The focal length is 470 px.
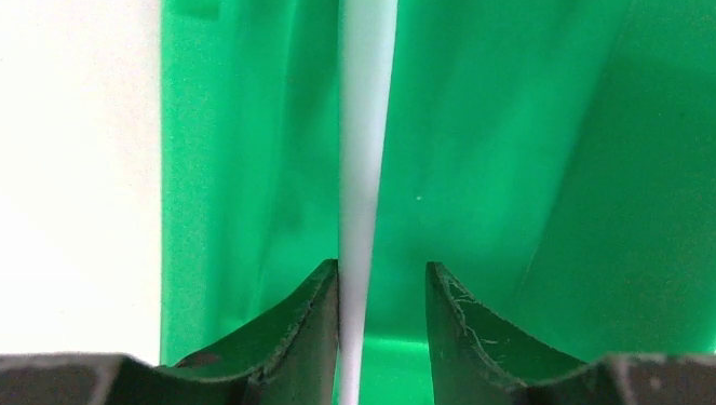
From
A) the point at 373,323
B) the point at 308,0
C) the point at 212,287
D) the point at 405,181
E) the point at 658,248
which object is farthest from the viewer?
the point at 373,323

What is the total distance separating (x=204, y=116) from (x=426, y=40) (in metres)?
0.09

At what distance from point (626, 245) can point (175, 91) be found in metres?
0.12

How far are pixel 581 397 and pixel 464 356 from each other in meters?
0.04

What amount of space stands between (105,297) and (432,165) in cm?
13.0

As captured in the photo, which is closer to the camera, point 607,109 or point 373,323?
point 607,109

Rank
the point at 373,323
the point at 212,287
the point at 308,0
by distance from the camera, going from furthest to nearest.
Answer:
the point at 373,323 > the point at 308,0 > the point at 212,287

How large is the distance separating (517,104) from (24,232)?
17.2 cm

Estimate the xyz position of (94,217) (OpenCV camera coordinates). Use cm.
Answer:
(-8.9, 0.5, 16.3)

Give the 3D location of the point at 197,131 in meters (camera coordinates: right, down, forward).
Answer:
(-0.024, -0.011, 0.071)

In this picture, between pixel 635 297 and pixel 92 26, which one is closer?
pixel 635 297

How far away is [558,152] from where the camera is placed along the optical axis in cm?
15.6

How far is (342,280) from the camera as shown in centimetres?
12.7

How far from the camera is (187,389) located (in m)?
0.04

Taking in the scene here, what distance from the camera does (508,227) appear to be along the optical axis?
0.550ft

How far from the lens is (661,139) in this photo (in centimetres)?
11.7

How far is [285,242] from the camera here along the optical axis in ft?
0.55

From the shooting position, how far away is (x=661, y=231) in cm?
11.1

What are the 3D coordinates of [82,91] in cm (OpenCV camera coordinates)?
(-8.3, -3.4, 14.6)

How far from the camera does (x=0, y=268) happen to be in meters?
0.17

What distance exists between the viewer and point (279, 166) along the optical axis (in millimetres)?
154

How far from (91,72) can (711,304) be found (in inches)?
6.85

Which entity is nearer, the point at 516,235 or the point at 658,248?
the point at 658,248
